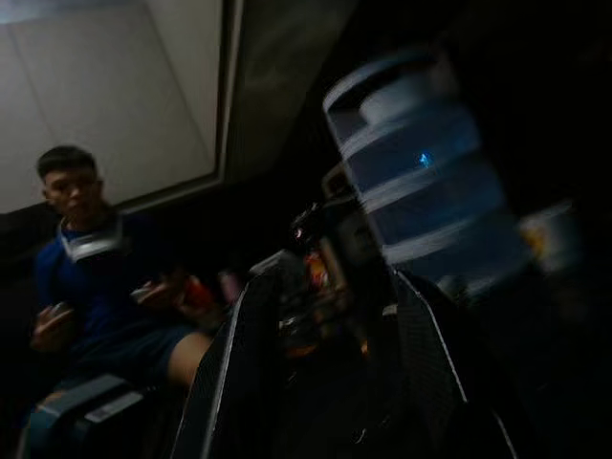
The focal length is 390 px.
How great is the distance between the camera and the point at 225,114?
1084 mm

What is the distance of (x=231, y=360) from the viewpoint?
0.237ft

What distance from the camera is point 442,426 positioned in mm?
68

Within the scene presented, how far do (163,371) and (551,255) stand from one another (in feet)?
3.128

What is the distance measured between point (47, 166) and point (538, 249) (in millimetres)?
1282

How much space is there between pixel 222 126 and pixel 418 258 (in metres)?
0.776

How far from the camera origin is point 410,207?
629mm

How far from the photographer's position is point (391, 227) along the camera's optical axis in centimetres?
64.9

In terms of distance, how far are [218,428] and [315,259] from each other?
1150 mm

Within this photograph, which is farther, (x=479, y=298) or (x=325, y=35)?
(x=325, y=35)

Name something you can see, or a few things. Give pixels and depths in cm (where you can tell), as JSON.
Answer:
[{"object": "stacked pale container", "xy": [420, 173], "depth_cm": 63.0}, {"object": "seated person", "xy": [95, 287]}]

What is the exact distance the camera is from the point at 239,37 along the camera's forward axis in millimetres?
777

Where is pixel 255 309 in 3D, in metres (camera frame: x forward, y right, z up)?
(0.084, -0.011, -0.018)

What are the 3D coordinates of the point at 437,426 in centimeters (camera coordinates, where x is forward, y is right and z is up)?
(6.9, 2.4, -3.6)

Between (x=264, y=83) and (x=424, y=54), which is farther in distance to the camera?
(x=264, y=83)

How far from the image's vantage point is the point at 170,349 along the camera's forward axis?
1.053m

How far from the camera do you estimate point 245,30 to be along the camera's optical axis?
763 millimetres

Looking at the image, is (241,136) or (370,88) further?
(241,136)
